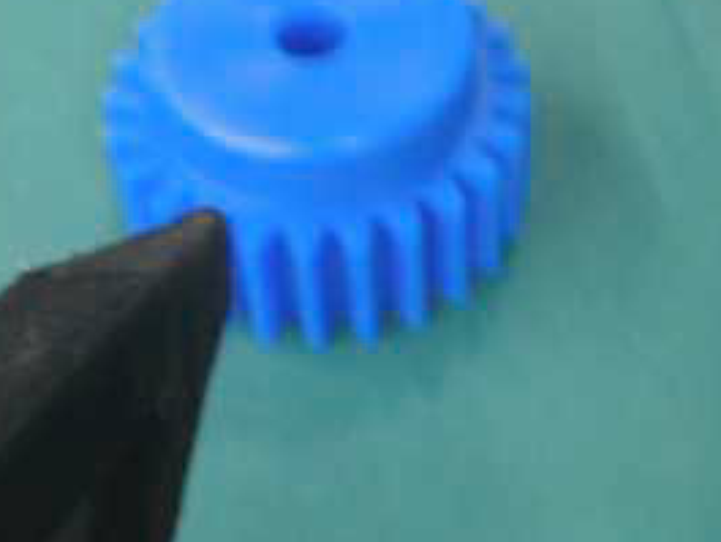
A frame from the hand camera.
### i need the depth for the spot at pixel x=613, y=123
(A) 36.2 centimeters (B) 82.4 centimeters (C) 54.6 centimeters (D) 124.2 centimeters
A

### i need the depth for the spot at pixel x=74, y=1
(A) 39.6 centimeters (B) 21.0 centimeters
A

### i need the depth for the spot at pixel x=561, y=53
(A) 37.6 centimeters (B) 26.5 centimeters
A

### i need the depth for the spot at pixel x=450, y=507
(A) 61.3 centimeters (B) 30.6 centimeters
B

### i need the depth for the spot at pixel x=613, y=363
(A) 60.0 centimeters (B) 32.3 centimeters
B

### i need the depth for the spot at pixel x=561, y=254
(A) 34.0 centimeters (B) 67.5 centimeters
A

